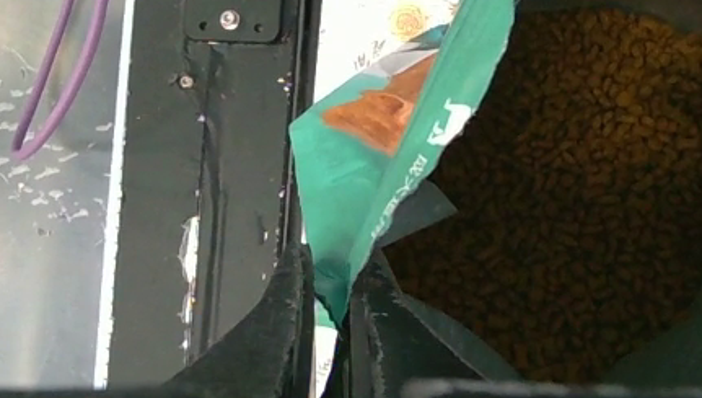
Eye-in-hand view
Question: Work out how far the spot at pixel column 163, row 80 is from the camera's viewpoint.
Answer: Maybe 50.2 cm.

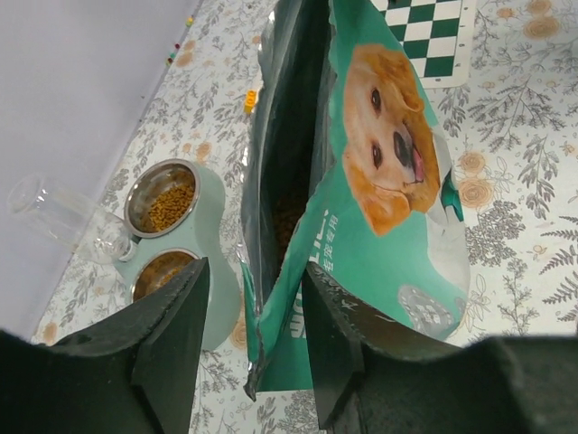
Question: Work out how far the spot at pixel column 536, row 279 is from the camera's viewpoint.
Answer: Maybe 41.5 cm.

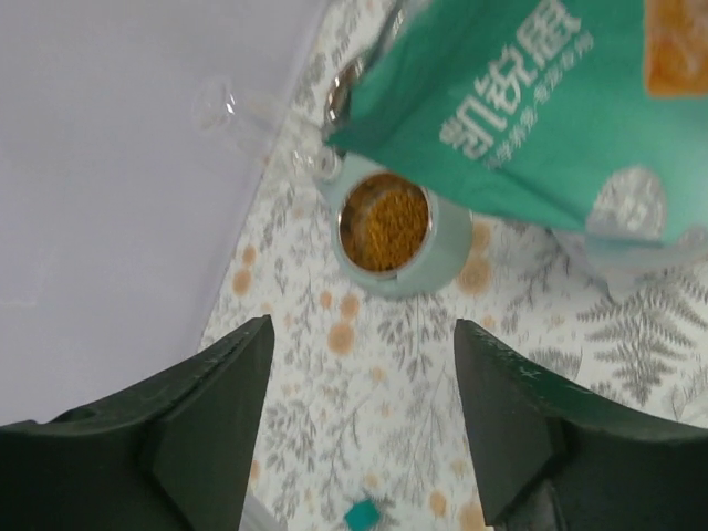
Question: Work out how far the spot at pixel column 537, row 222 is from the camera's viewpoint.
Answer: Maybe 21.1 cm.

